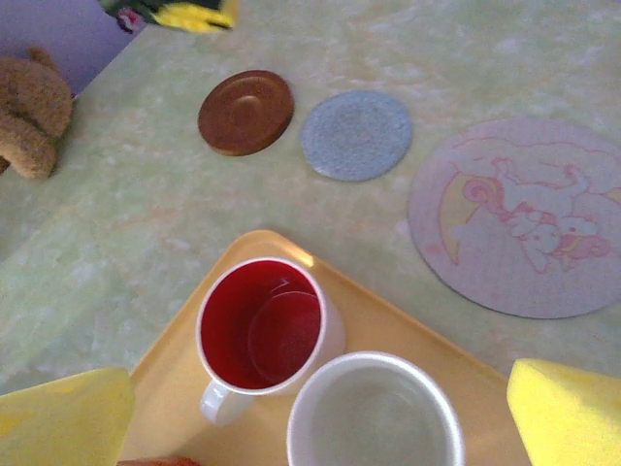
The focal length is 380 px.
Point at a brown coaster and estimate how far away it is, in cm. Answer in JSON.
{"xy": [246, 112], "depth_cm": 40.9}
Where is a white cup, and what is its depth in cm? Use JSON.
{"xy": [370, 410], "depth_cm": 26.4}
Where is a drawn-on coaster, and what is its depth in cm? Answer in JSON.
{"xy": [516, 199], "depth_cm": 30.7}
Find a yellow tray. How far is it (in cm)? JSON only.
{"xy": [169, 426], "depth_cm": 29.9}
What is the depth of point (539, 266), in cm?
28.2
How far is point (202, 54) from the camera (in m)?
0.480
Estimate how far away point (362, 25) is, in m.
0.432
